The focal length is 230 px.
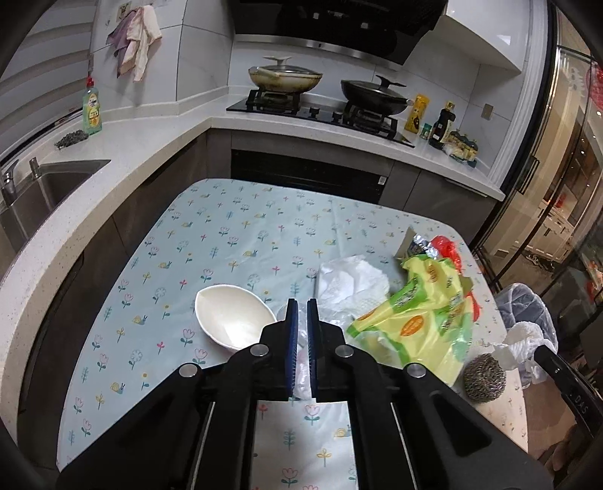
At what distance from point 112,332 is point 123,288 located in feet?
0.23

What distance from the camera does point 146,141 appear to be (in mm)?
459

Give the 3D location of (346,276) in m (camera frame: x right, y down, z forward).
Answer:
(0.054, 0.039, 0.277)

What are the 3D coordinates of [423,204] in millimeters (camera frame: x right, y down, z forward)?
(516, -170, 880)

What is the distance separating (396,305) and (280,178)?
28.61 inches

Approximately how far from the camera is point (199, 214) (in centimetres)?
40.2

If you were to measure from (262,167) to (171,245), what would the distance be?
1.830 ft

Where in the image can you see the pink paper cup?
[234, 320]

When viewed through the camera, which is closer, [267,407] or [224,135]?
[267,407]

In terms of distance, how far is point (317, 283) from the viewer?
298mm

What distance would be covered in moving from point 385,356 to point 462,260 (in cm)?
38.1

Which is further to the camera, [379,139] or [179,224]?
[379,139]

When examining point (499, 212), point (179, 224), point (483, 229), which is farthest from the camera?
point (483, 229)

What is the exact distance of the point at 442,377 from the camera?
16.8 cm

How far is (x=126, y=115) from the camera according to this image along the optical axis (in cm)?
60.0

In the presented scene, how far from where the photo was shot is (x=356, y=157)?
767mm

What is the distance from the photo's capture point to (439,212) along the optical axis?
0.90 metres

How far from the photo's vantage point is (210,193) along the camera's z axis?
0.46 m
